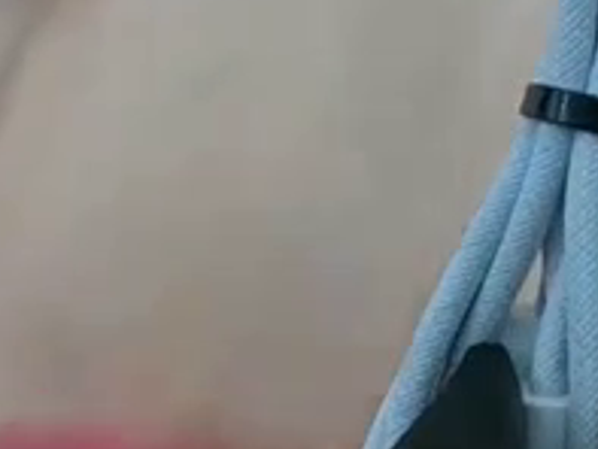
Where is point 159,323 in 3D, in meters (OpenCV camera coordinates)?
(-0.028, 0.021, 0.216)

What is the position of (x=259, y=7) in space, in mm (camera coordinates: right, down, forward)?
(-8, -48, 223)

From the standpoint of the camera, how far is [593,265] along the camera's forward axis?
9.4cm

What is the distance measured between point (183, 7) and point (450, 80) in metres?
0.061

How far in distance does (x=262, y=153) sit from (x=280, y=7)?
3.3 centimetres

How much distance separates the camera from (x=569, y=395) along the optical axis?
9.3 cm

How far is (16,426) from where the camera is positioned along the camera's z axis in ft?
0.707

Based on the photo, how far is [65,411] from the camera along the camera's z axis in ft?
0.705

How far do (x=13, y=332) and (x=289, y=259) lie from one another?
59 mm

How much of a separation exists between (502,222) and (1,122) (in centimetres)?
15.3

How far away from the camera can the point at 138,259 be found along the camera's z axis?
218 mm

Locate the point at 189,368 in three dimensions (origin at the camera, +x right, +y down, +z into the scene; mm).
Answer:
(-22, 30, 213)

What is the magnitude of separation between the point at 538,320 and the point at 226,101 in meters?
0.133

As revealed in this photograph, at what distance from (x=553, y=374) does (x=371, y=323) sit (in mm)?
117

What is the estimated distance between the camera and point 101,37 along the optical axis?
0.740 ft

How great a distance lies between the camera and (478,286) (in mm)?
100

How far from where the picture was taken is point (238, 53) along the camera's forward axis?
0.222 metres

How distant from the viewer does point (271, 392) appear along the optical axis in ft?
0.692
